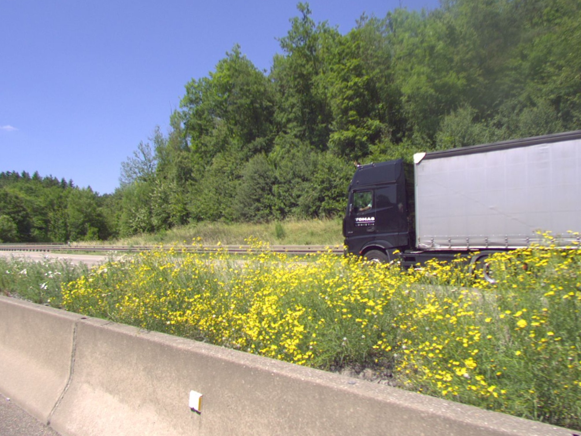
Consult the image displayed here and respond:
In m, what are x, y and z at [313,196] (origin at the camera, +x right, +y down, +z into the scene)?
(1.78, -1.60, 34.36)

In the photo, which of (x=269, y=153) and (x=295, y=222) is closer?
(x=295, y=222)

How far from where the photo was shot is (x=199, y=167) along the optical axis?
52542 millimetres

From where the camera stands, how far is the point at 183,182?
163ft

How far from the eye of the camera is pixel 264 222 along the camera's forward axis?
124ft

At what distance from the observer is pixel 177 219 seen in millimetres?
46455

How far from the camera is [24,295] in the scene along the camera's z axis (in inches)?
235

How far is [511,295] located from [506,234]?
10.2m

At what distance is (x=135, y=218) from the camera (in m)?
51.0

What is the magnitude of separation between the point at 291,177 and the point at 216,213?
897 centimetres

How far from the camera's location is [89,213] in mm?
66432

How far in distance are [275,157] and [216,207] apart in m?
7.56

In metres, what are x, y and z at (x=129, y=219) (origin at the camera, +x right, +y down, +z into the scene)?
(-18.81, 0.15, 50.84)

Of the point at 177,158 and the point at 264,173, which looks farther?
the point at 177,158

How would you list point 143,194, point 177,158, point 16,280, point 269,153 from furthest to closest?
point 143,194 > point 177,158 > point 269,153 > point 16,280

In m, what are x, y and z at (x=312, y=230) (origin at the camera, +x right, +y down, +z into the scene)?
(1.55, 0.86, 31.57)

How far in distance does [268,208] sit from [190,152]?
2643 cm

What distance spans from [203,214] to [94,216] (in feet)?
99.7

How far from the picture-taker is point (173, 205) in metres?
46.6

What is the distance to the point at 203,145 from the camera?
60724mm

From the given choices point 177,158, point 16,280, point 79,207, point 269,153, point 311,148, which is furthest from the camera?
point 79,207

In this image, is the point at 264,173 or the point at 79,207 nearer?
the point at 264,173

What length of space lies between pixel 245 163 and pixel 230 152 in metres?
3.22
